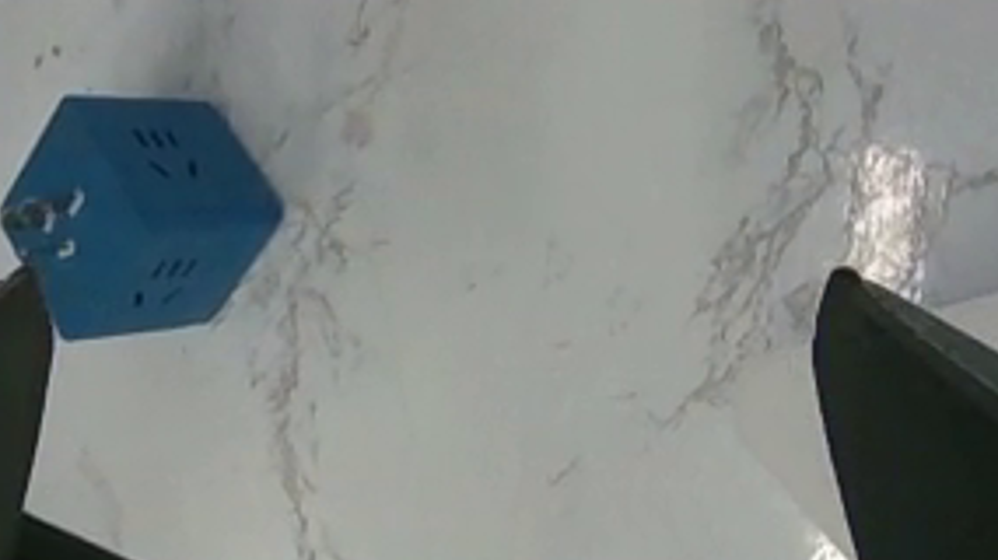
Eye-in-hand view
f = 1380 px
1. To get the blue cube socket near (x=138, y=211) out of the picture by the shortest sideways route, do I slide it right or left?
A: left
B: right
A
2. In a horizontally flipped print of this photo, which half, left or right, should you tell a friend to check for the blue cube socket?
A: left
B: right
B
